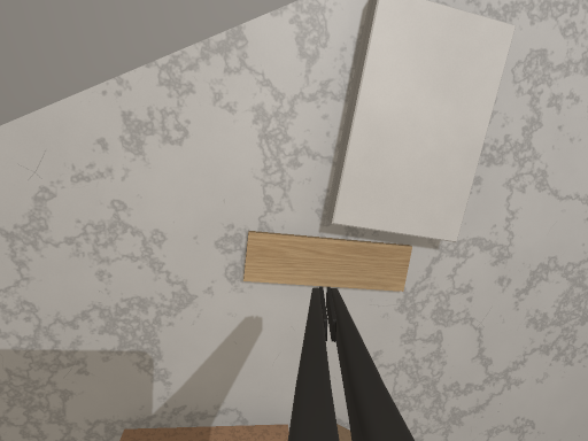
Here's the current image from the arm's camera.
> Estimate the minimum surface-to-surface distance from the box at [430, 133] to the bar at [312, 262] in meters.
0.009
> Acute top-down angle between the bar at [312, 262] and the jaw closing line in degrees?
7
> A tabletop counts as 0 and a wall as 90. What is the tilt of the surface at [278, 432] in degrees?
90
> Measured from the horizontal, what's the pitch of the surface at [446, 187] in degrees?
0
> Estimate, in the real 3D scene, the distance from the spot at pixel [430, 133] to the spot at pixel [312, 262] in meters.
0.098
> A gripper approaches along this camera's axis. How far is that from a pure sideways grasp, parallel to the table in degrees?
75
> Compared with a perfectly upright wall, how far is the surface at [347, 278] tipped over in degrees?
90
